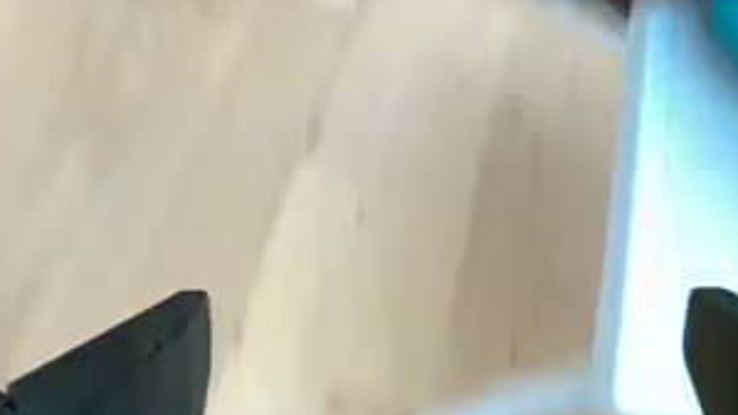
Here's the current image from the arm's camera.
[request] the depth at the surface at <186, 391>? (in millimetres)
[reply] 95 mm
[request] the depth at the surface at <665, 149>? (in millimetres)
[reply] 281 mm
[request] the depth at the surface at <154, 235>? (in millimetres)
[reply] 330 mm
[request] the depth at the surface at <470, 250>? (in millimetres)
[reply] 400 mm
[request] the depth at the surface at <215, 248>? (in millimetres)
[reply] 340 mm
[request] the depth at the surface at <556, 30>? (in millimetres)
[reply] 493 mm
